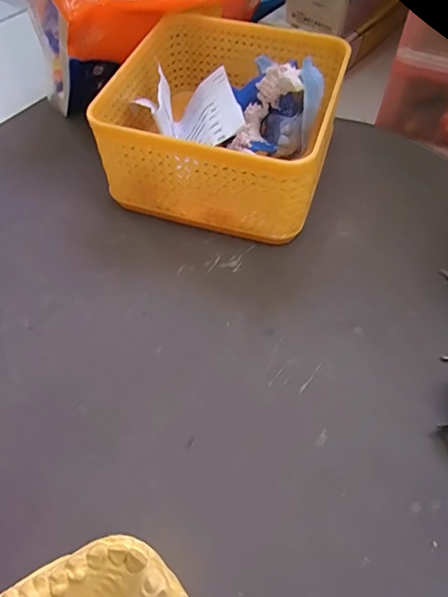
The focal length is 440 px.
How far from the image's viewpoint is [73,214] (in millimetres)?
287

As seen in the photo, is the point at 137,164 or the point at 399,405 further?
the point at 137,164

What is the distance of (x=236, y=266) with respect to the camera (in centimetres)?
26.4

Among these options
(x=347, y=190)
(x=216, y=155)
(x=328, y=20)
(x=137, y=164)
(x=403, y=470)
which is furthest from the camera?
(x=328, y=20)

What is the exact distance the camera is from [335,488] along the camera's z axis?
0.642 feet

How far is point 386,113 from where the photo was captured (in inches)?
12.24

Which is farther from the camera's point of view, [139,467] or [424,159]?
[424,159]

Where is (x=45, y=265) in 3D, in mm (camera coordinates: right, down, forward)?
(-106, -20, 262)

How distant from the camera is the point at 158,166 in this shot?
0.250 meters

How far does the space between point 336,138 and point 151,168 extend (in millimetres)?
142

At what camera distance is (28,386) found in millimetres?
220

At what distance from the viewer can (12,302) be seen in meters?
0.248

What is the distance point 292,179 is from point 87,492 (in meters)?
0.179

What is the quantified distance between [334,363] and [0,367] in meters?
0.171

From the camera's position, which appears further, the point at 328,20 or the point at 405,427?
the point at 328,20

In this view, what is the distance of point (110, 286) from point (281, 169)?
11.5 cm

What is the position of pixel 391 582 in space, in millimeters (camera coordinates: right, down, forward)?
(67, 113, 176)

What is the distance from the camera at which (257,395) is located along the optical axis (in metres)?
0.220

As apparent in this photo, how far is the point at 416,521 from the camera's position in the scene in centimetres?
18.8

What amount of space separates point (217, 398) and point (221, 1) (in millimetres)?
275

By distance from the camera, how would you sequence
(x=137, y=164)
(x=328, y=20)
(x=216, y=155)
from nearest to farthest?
(x=216, y=155)
(x=137, y=164)
(x=328, y=20)

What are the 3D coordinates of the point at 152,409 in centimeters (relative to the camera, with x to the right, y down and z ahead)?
(-3.4, 5.4, 21.5)

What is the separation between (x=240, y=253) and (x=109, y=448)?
13.2cm
